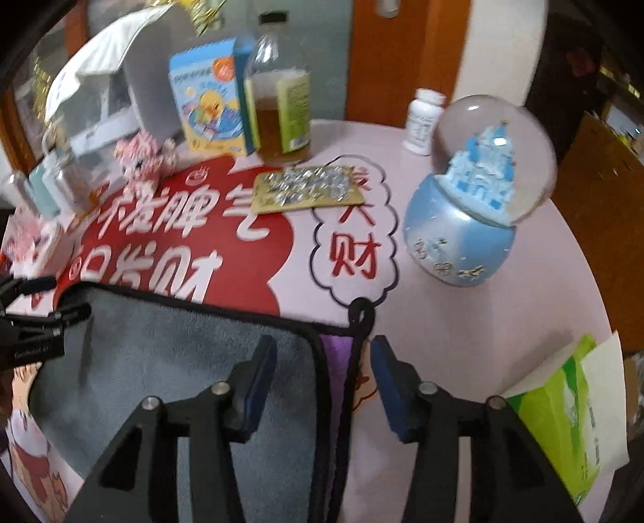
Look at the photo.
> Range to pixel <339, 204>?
9.5 in
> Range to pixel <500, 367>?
6.1 in
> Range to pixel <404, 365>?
3.7 in
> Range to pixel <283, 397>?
5.4 in
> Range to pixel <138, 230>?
8.9 in
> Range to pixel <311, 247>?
8.4 in
